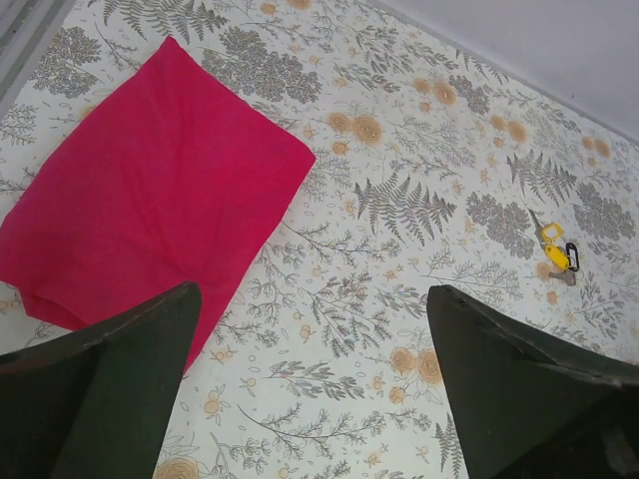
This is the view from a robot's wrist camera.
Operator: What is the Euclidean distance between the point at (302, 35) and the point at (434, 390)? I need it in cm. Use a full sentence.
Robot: The point at (302, 35) and the point at (434, 390) sit about 49.1 centimetres from each other.
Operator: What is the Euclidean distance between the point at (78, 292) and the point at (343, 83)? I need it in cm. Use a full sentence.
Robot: The point at (78, 292) and the point at (343, 83) sit about 41.0 centimetres from each other.
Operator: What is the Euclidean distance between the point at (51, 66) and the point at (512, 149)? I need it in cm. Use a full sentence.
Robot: The point at (51, 66) and the point at (512, 149) sit about 63.0 centimetres from each other.
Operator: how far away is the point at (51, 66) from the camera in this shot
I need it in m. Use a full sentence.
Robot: The camera sees the point at (51, 66) at a depth of 0.396 metres.
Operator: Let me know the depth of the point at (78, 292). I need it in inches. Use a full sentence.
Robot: From the viewpoint of this photo, the point at (78, 292) is 12.6 inches away.
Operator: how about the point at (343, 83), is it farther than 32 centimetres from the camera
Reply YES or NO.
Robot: YES
